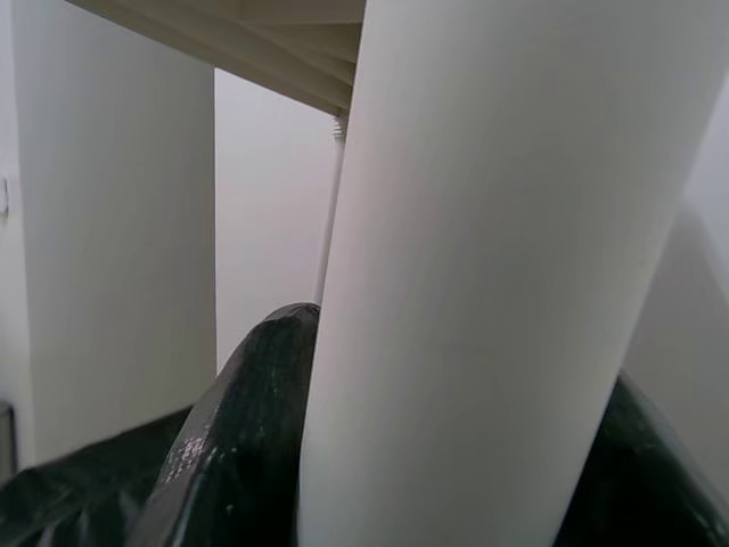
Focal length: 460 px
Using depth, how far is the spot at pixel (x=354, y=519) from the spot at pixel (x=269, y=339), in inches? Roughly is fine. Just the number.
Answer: 1
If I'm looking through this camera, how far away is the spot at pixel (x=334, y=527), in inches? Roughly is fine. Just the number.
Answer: 2
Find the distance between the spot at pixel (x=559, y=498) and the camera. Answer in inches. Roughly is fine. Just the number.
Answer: 2
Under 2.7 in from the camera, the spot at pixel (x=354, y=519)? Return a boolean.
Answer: true
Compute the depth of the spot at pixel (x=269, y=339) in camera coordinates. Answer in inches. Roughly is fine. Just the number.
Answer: 3
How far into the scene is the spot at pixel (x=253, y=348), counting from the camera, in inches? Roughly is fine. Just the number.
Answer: 3
